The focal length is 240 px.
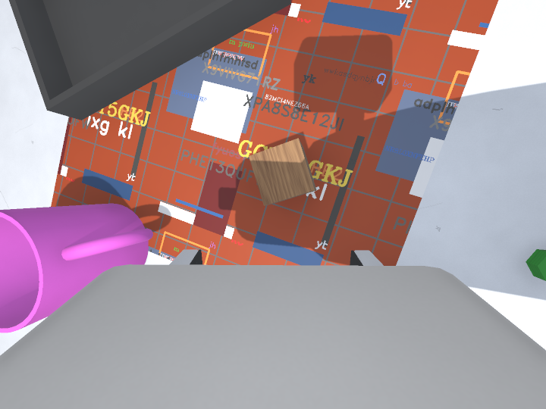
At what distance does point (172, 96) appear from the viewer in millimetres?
223

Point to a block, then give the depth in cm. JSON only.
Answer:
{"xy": [282, 172], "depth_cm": 16.8}

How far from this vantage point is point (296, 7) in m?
0.195

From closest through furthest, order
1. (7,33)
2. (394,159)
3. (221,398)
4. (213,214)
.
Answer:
(221,398) < (394,159) < (213,214) < (7,33)

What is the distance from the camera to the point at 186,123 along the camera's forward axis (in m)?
0.221

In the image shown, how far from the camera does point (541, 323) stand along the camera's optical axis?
0.172 meters

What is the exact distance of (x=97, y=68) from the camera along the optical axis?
0.235 metres

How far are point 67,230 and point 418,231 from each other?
256 mm

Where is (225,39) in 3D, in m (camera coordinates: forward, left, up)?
(0.208, 0.041, 0.142)

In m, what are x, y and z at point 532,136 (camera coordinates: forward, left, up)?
(0.167, -0.179, 0.047)

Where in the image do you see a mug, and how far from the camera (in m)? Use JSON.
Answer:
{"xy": [58, 256], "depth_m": 0.158}

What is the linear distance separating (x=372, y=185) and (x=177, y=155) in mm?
173

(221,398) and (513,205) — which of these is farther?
(513,205)

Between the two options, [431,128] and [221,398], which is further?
[431,128]

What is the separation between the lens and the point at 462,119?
6.90 inches

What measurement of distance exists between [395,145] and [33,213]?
26.2 cm

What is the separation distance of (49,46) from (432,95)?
1.125ft

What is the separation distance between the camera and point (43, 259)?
0.150 metres

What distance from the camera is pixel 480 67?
17.1 centimetres
